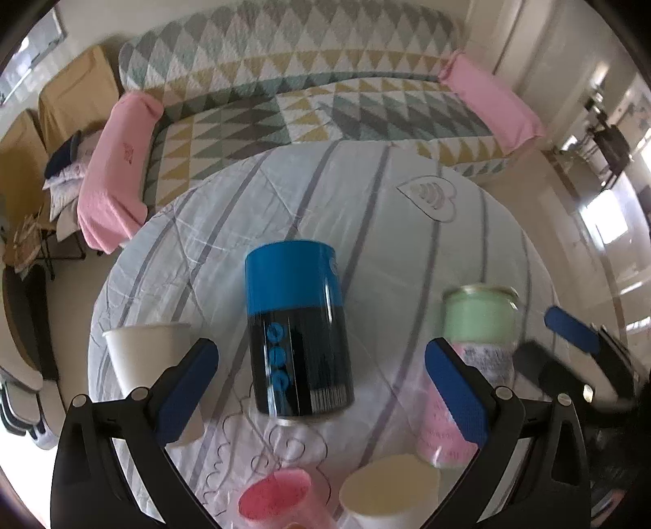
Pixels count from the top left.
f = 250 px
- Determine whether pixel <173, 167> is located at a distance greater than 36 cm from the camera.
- yes
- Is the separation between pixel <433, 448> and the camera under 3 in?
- no
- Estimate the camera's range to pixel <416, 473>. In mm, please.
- 137 mm from the camera.
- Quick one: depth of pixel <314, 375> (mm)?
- 128 mm from the camera.
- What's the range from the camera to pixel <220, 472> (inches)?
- 5.7 in, roughly.
